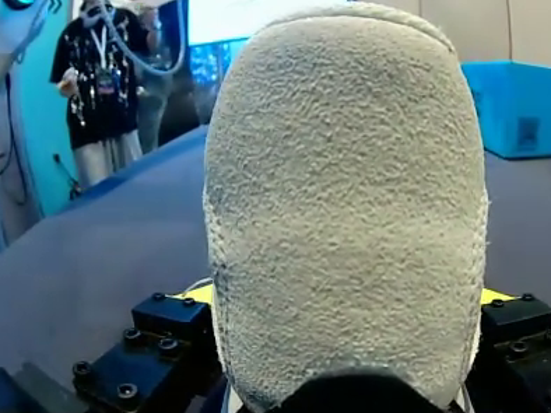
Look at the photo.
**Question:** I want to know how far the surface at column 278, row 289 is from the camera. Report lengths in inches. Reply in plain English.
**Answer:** From the viewpoint of this photo, the surface at column 278, row 289 is 2.3 in away.

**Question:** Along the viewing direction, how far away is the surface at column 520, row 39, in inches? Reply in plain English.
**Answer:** Seen from the camera, the surface at column 520, row 39 lies at a depth of 57.2 in.

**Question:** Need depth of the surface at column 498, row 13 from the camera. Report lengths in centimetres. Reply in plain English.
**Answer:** The surface at column 498, row 13 is at a depth of 145.3 cm.

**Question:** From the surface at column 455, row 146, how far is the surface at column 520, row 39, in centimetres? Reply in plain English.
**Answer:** The actual distance between the surface at column 455, row 146 and the surface at column 520, row 39 is close to 267.9 cm.

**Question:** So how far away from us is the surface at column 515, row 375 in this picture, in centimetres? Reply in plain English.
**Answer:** The distance from the camera to the surface at column 515, row 375 is 4.3 cm.

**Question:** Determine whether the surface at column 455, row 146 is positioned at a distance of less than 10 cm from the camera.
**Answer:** yes

